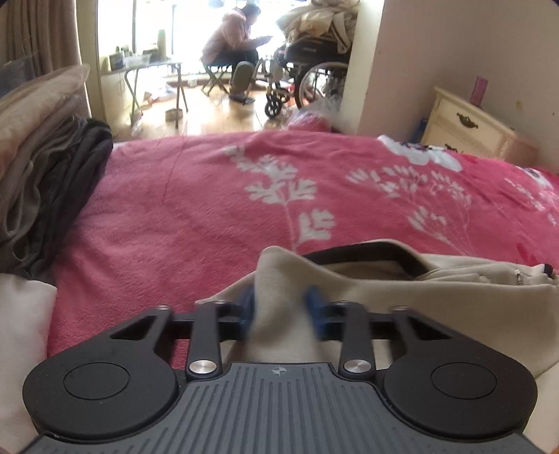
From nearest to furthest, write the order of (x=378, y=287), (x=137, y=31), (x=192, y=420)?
(x=192, y=420)
(x=378, y=287)
(x=137, y=31)

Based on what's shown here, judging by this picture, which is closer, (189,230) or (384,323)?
(384,323)

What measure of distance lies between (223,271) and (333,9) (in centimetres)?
173.9

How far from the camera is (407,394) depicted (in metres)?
0.050

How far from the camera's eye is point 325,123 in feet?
4.874

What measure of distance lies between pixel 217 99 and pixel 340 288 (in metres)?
2.347

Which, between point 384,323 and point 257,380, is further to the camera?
point 384,323

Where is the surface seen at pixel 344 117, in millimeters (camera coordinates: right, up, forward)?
(398, 716, 1511)

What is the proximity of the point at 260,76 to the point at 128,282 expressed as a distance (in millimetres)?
1981

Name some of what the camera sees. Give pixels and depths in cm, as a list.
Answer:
- seated person [234, 45]: 183.8 cm
- pink floral blanket [209, 209]: 24.2 cm
- wheelchair [310, 70]: 147.0 cm
- cream nightstand [468, 126]: 96.0 cm
- beige garment [436, 290]: 14.6 cm

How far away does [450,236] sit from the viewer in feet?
0.847

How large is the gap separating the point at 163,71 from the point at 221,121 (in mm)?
1034

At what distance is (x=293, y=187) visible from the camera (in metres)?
0.279

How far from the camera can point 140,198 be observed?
24.4 cm

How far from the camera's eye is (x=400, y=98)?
1.248 meters

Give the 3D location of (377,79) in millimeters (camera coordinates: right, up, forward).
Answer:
(526, 823, 1188)

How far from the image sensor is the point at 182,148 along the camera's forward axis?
0.319 m

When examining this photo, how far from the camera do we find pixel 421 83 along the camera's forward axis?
3.845ft
